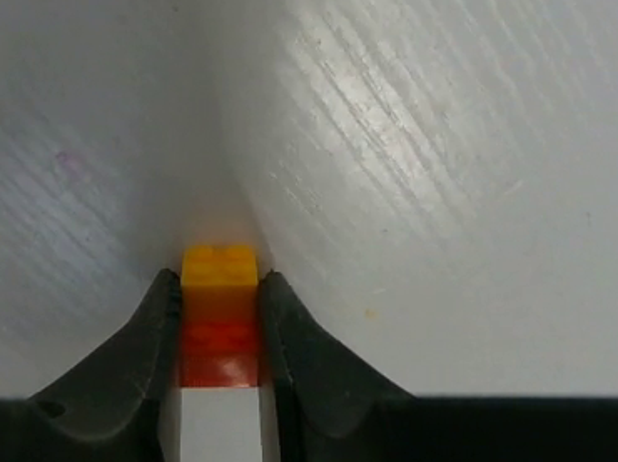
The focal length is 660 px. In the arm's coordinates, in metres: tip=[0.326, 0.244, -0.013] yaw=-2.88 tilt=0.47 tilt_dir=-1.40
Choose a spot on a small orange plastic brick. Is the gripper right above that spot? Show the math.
Small orange plastic brick: at (219, 277)
Spot straight below the gripper: (221, 286)
Error right in the picture ≈ -0.001 m
Error up in the picture ≈ 0.009 m
Picture right, in the arm's axes = (cos(yaw), sin(yaw)) = (cos(-2.88), sin(-2.88)) = (-0.966, -0.259)
Picture up, in the arm's axes = (-sin(yaw), cos(yaw)) = (0.259, -0.966)
Move = error right × picture right + error up × picture up = -0.001 × (-0.966, -0.259) + 0.009 × (0.259, -0.966) = (0.003, -0.008) m
New position = tip + move = (0.326, 0.244) + (0.003, -0.008) = (0.329, 0.236) m
Length of the move = √(0.003² + (-0.008)²) = 0.009 m
Lined up (within 0.02 m)? 0.009 < 0.02, so yes
